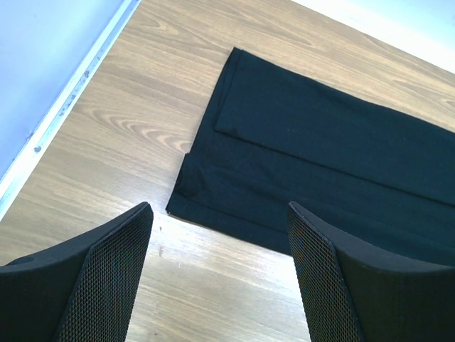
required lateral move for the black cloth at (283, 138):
right
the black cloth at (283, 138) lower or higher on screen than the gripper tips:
higher
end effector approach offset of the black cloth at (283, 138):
0.200 m
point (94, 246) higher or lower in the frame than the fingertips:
lower
